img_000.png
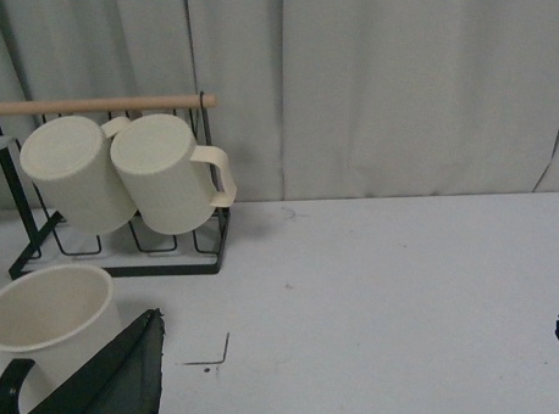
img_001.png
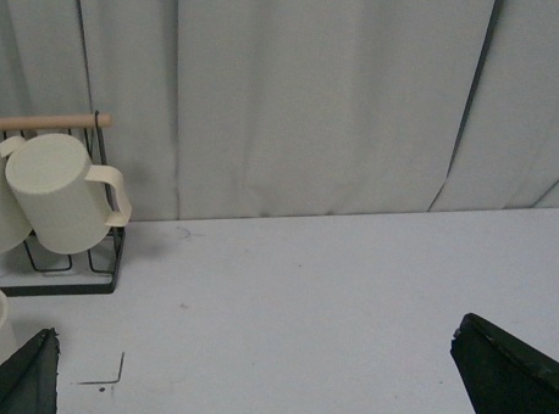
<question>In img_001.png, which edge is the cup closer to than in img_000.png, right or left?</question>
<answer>left</answer>
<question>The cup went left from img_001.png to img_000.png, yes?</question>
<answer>no</answer>
